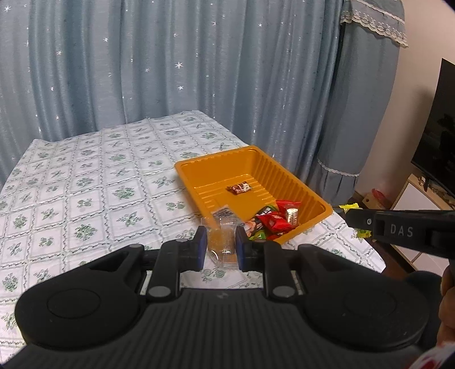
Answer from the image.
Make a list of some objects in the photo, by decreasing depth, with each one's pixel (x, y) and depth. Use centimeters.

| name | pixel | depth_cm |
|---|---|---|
| blue curtain | [263, 69] | 95.6 |
| blue curtain | [373, 35] | 75.7 |
| orange plastic tray | [206, 178] | 49.9 |
| brown candy bar | [237, 189] | 48.1 |
| red snack packet | [288, 210] | 38.5 |
| green snack packet | [254, 224] | 37.7 |
| green snack packet | [261, 234] | 37.3 |
| red snack packet | [273, 221] | 36.3 |

